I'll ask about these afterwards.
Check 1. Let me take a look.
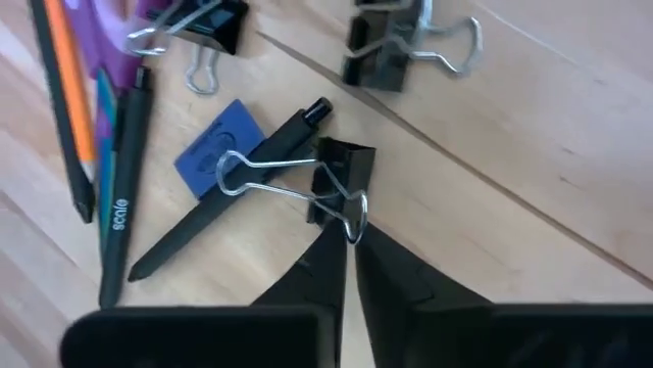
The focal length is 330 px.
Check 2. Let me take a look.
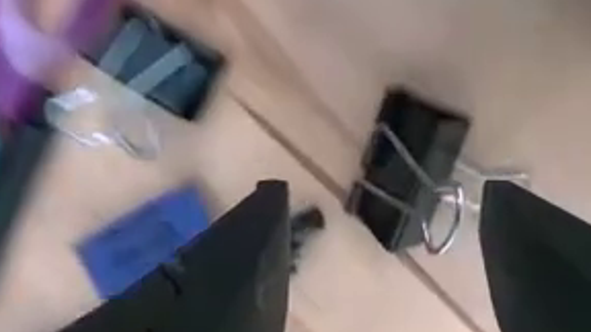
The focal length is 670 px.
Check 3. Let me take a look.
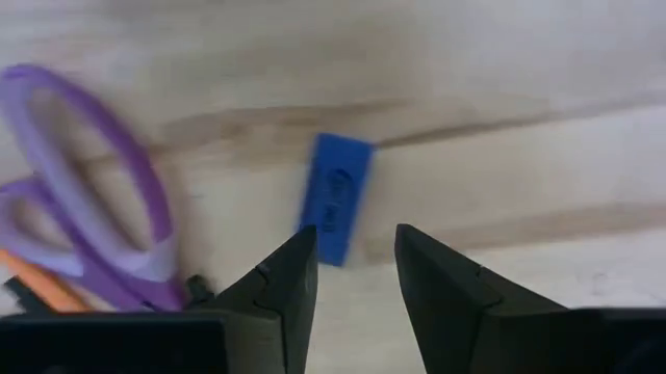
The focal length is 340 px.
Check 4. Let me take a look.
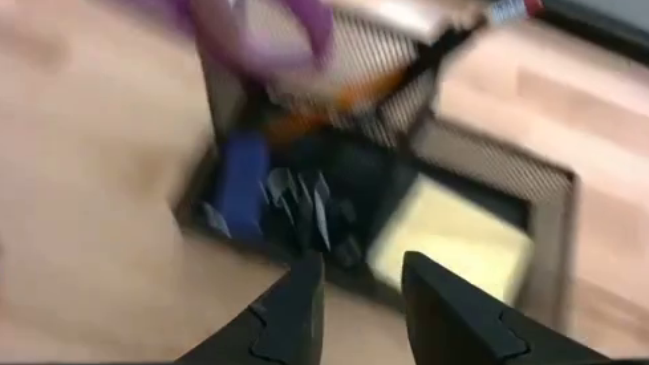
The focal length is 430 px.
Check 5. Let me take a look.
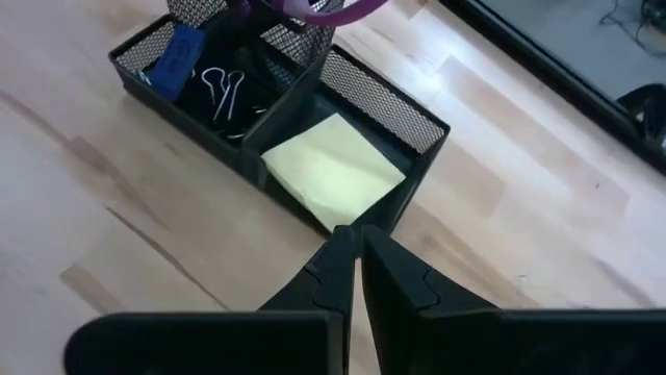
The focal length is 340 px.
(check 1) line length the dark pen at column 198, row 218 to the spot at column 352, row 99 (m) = 0.09
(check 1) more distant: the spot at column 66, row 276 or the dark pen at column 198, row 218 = spot at column 66, row 276
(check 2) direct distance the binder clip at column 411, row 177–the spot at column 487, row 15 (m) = 0.04
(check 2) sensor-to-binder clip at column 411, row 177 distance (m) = 0.15
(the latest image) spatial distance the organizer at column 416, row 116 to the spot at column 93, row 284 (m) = 0.24
